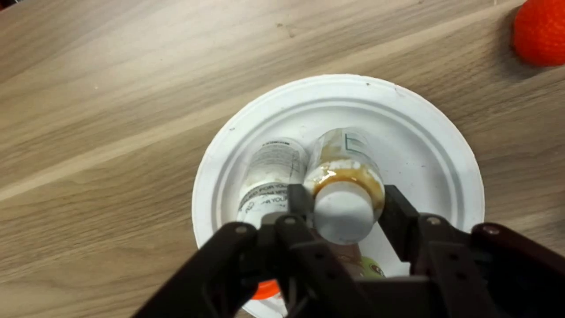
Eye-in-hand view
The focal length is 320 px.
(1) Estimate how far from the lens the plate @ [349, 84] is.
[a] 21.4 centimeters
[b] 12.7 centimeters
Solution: a
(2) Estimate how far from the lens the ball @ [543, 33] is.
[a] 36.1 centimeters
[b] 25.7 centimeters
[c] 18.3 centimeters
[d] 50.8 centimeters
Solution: c
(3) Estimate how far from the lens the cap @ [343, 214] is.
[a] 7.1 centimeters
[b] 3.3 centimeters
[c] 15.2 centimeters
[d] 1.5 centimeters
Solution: c
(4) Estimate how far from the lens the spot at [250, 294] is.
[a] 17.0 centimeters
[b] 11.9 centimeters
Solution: b
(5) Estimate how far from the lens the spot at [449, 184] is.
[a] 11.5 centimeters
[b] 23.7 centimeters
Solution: b
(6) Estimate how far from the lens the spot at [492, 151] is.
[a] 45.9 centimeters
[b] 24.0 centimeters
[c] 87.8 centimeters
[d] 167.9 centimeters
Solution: b
